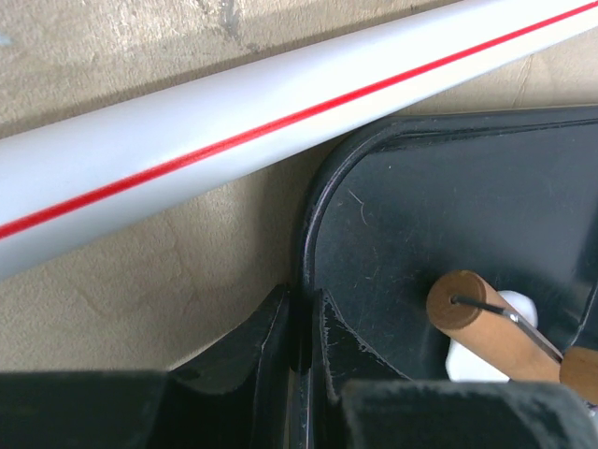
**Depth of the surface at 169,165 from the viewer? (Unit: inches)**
About 3.4 inches from the camera.

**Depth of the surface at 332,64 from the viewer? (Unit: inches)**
About 4.0 inches from the camera.

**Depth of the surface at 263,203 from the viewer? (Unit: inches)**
About 5.2 inches from the camera.

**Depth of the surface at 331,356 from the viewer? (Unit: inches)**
About 3.2 inches from the camera.

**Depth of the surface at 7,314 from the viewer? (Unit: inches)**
About 4.1 inches from the camera.

